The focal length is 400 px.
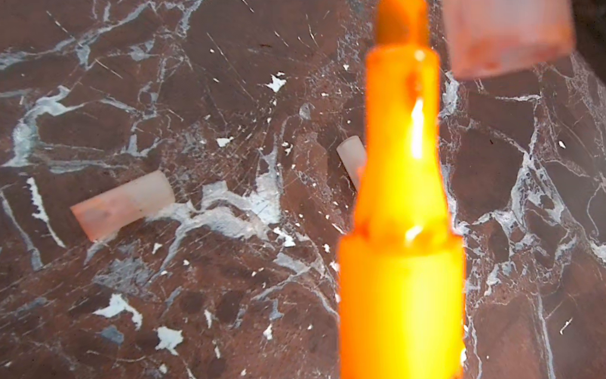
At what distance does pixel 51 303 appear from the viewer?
7.31 inches

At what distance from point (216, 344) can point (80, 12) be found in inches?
6.75

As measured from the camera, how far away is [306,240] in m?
0.220

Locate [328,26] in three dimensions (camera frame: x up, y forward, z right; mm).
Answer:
(105, 287, 20)

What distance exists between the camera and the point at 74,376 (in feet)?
0.580

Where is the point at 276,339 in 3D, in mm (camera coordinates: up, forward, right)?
(-67, 196, -11)

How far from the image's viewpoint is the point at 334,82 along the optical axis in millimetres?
268

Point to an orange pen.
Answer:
[399,287]

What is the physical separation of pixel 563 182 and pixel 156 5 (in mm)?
304

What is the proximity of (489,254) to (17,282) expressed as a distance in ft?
0.777

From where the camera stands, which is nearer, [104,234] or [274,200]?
[104,234]

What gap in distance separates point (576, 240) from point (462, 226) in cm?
10.8

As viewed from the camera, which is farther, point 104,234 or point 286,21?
point 286,21

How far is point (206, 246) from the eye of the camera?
0.680ft

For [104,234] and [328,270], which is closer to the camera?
[104,234]

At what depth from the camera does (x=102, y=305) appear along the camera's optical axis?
18.9 centimetres

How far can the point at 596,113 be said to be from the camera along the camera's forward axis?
34.2 centimetres

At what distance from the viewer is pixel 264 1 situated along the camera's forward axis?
0.280 metres
